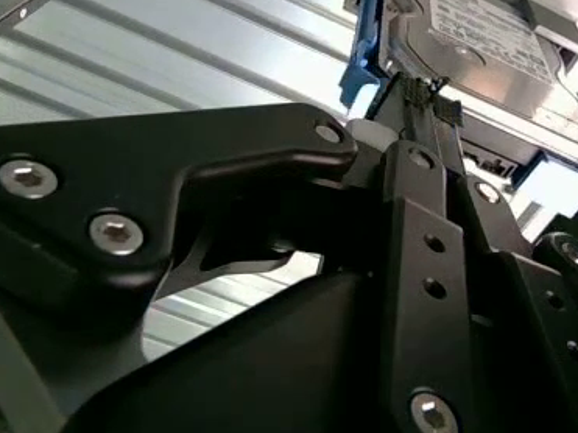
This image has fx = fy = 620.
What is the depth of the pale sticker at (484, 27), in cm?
30.5
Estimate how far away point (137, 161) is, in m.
0.08
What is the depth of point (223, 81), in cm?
38.8
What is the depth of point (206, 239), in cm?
10.0
